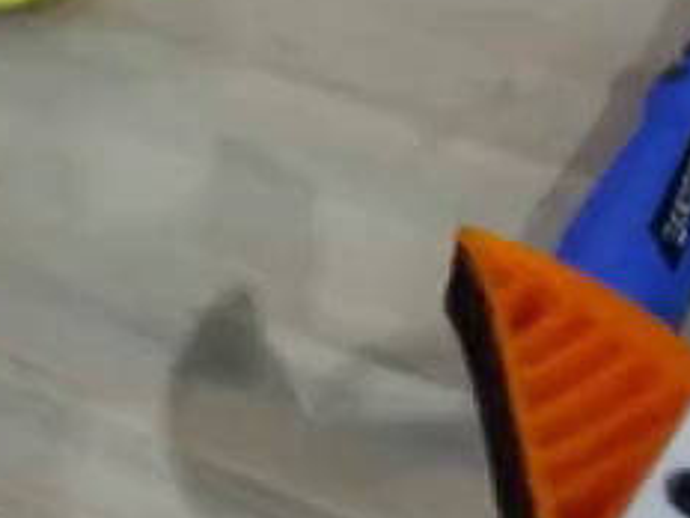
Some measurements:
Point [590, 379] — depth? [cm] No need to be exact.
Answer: Roughly 15 centimetres.
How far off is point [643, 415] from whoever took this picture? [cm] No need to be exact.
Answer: The camera is 14 centimetres from point [643, 415].
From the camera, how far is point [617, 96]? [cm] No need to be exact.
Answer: Close to 42 centimetres.
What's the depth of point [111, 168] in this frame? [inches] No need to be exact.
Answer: Depth: 16 inches.
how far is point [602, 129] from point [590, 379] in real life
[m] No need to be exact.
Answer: I'd say 0.28 metres.
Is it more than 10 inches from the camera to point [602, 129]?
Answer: Yes.
